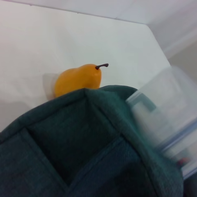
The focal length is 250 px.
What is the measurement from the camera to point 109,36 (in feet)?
2.06

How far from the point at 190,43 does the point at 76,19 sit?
121.9 cm

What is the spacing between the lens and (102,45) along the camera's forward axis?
0.58m

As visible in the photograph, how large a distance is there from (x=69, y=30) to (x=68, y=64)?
0.09m

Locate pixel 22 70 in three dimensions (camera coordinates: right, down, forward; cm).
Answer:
(-11.4, -4.3, 37.7)

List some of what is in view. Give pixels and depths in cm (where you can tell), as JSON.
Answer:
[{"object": "pear", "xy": [77, 80], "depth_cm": 36.2}, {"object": "lunch box", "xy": [182, 123]}]

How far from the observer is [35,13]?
0.46 m

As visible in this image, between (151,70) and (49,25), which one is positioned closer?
(49,25)

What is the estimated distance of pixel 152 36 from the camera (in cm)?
85.5

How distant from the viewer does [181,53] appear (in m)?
1.68

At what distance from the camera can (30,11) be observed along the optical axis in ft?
1.48

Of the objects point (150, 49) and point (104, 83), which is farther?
point (150, 49)

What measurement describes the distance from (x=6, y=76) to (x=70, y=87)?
8.9 cm

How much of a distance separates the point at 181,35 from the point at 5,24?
3.409 feet

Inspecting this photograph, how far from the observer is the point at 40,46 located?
1.403 ft

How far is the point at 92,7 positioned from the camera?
56.2cm

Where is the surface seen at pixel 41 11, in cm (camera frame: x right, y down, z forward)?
(-10.6, -16.3, 47.3)

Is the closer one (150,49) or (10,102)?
(10,102)
